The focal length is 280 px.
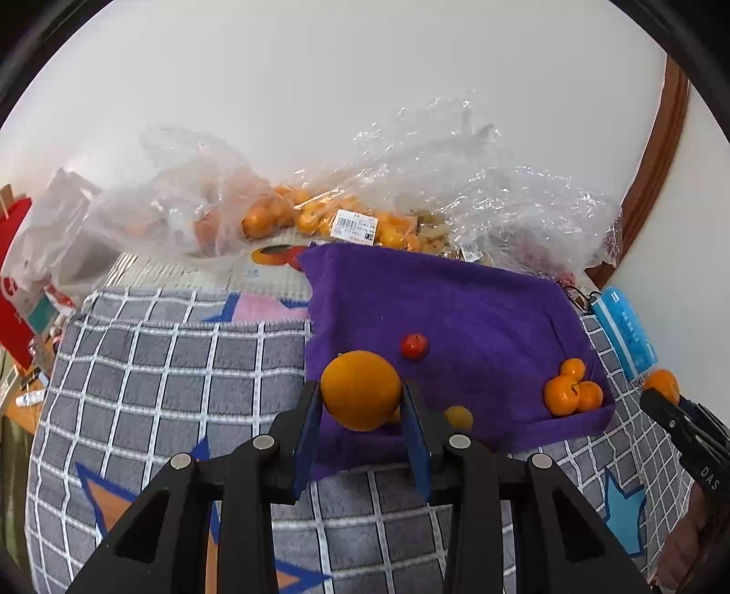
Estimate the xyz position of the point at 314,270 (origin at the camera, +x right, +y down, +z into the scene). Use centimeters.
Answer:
(-4.7, -4.8, 27.8)

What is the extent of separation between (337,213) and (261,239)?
3.97 inches

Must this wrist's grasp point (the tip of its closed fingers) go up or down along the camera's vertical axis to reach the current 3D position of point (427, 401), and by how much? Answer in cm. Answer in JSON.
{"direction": "down", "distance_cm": 3.5}

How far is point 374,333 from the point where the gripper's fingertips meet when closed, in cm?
12.9

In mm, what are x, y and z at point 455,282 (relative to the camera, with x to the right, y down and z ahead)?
(114, -42, 322)

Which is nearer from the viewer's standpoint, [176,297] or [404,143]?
[176,297]

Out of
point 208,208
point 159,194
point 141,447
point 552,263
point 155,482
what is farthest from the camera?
point 552,263

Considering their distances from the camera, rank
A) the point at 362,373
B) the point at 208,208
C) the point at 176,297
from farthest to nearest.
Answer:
the point at 176,297 → the point at 208,208 → the point at 362,373

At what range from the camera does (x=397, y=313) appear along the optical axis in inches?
11.11

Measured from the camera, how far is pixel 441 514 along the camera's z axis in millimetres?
164

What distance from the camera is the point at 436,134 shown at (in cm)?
28.0

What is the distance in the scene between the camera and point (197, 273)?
268 millimetres

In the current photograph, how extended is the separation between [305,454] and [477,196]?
365 mm

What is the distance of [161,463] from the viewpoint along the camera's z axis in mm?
144

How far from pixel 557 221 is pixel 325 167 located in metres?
0.31

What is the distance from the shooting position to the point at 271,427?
85mm

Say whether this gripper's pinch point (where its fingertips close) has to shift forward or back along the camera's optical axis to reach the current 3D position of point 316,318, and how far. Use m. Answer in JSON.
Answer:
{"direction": "forward", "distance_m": 0.102}

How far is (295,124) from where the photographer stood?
31.0 centimetres

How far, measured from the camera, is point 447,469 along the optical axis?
0.07 metres

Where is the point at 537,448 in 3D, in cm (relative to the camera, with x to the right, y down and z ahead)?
(16.9, 12.5, 20.8)

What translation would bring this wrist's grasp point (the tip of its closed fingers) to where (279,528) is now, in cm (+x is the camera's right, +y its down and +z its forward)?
(-5.2, 10.0, 0.7)

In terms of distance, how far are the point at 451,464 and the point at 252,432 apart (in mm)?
156

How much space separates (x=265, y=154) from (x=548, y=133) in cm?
46.4

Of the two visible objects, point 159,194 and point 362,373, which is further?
point 159,194

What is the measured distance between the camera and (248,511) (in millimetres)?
50

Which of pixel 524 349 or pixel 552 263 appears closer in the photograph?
pixel 524 349

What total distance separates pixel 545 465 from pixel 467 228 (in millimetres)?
326
